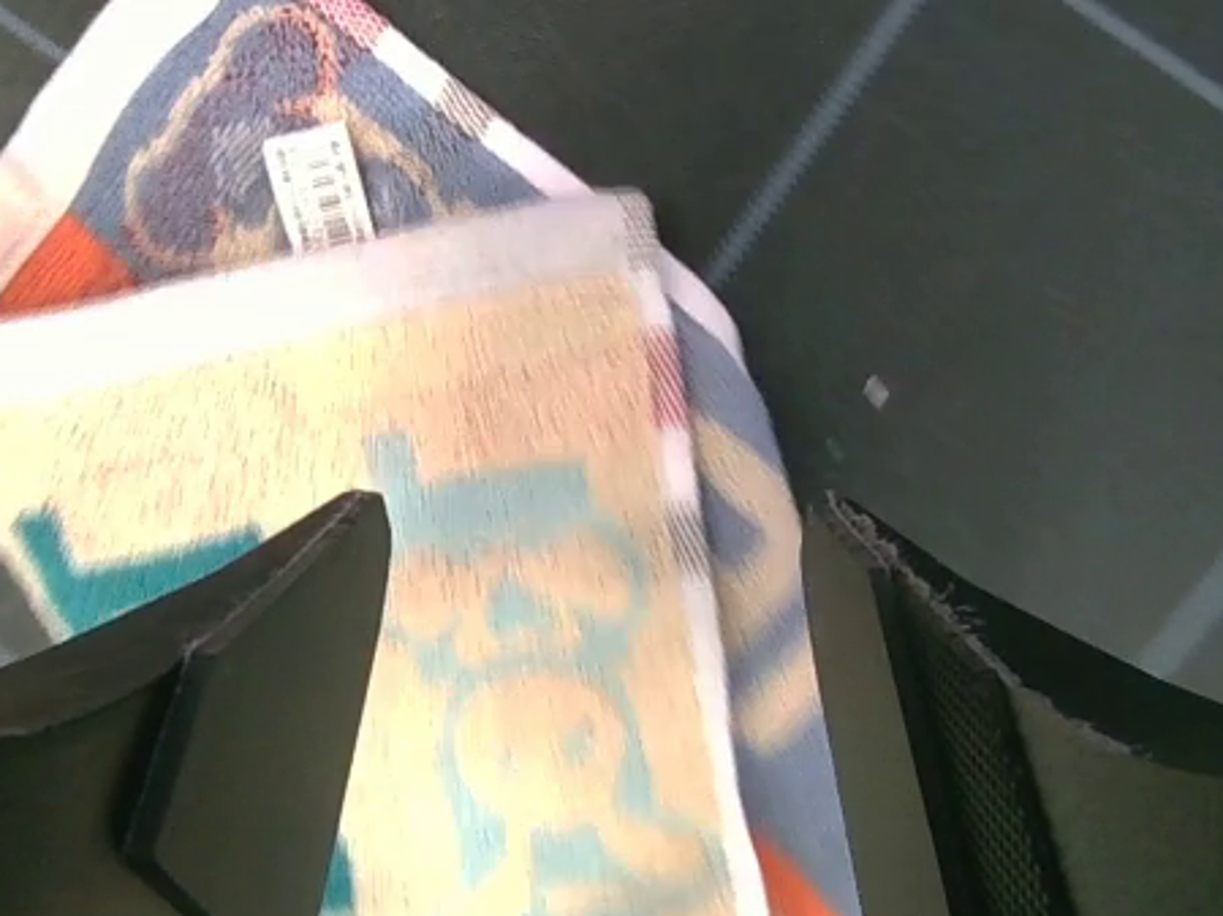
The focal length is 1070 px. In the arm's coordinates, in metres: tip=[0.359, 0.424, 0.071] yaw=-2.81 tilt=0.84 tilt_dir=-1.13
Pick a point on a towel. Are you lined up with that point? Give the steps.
Towel: at (126, 186)
Going straight down, the gripper lands at: (619, 485)
Gap right in the picture ≈ -0.095 m
Gap up in the picture ≈ 0.054 m
Picture right, in the arm's axes = (cos(yaw), sin(yaw)) = (cos(-2.81), sin(-2.81)) = (-0.946, -0.326)
Picture up, in the arm's axes = (-sin(yaw), cos(yaw)) = (0.326, -0.946)
Move = gap right × picture right + gap up × picture up = -0.095 × (-0.946, -0.326) + 0.054 × (0.326, -0.946) = (0.107, -0.020) m
Target = tip + move = (0.359, 0.424) + (0.107, -0.020) = (0.466, 0.404) m
Length of the move = √(0.107² + (-0.020)²) = 0.109 m
Lined up (within 0.02 m)? 0.109 ≥ 0.02, so no
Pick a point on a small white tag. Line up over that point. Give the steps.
Small white tag: at (313, 172)
Going straight down, the gripper lands at: (619, 485)
Gap right in the picture ≈ -0.057 m
Gap up in the picture ≈ 0.056 m
Picture right, in the arm's axes = (cos(yaw), sin(yaw)) = (cos(-2.81), sin(-2.81)) = (-0.946, -0.326)
Picture up, in the arm's axes = (-sin(yaw), cos(yaw)) = (0.326, -0.946)
Move = gap right × picture right + gap up × picture up = -0.057 × (-0.946, -0.326) + 0.056 × (0.326, -0.946) = (0.072, -0.034) m
Target = tip + move = (0.359, 0.424) + (0.072, -0.034) = (0.431, 0.390) m
Length of the move = √(0.072² + (-0.034)²) = 0.080 m
Lined up already (within 0.02 m)? 0.080 ≥ 0.02, so no
